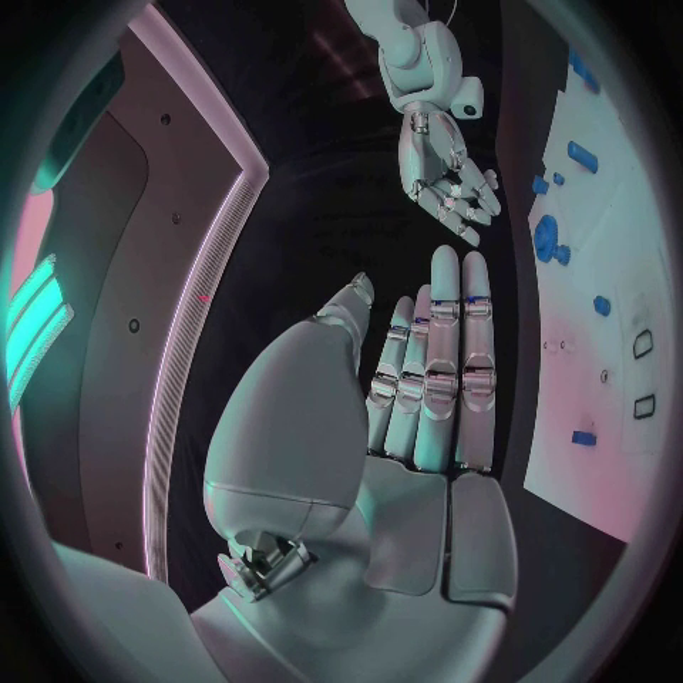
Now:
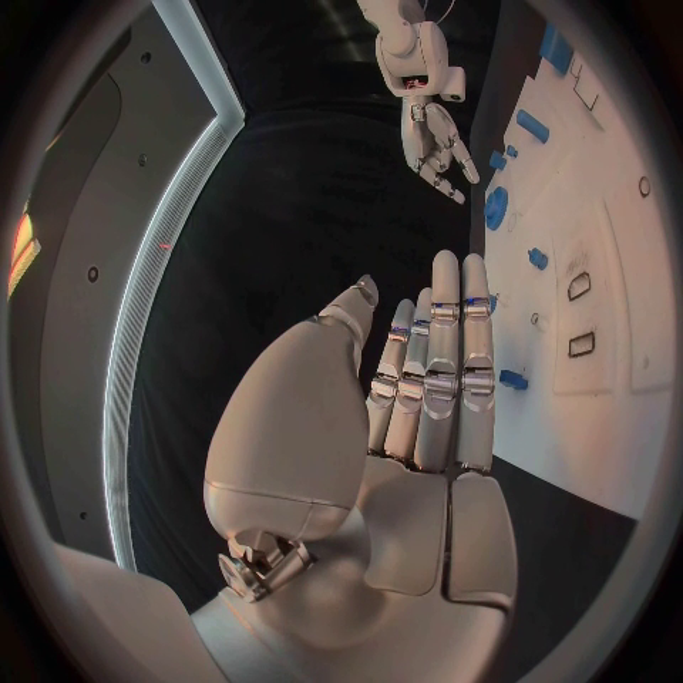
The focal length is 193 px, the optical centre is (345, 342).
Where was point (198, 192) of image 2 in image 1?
[231, 244]
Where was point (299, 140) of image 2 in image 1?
[325, 184]
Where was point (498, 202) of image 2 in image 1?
[548, 233]
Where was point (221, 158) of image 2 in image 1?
[250, 209]
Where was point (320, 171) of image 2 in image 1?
[350, 213]
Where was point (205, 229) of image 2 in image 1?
[241, 280]
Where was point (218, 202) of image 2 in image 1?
[251, 253]
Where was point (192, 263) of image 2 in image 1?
[230, 314]
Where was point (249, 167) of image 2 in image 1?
[279, 216]
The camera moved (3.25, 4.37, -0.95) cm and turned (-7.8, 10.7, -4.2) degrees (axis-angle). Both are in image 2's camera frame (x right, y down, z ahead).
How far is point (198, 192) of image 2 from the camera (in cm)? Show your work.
Same point in image 1: (231, 244)
Lens distortion: too large to triangulate
Estimated depth ≈ 97.1 cm
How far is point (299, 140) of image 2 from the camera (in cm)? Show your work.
Same point in image 1: (325, 184)
Lens distortion: too large to triangulate
Estimated depth ≈ 83.3 cm
